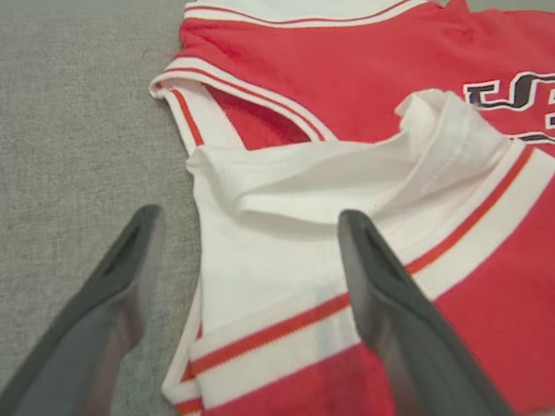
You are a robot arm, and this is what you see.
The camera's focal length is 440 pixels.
Can you tell if pixel (490, 313) is more than 0.2 meters away from the camera? Answer: No.
Next: depth of pixel (528, 391) minus depth of pixel (369, 254). Reply in plain English. Answer: Just about 0.036 meters.
I want to know how far pixel (254, 162) is from the camera. Reply in plain English. Answer: It's about 0.146 meters away.
Estimate how far from the lens pixel (133, 401) is. Reply in plain English. Answer: Looks like 0.110 meters.
Find the distance between pixel (124, 400) and the camera. Reply in plain English. Answer: Around 0.110 meters.
Need depth of pixel (503, 206) from the camera. Reply in plain English. Answer: It's 0.155 meters away.
Can you estimate how far pixel (124, 400) is from pixel (254, 162)? Reply in plain English. Answer: It's about 0.082 meters.
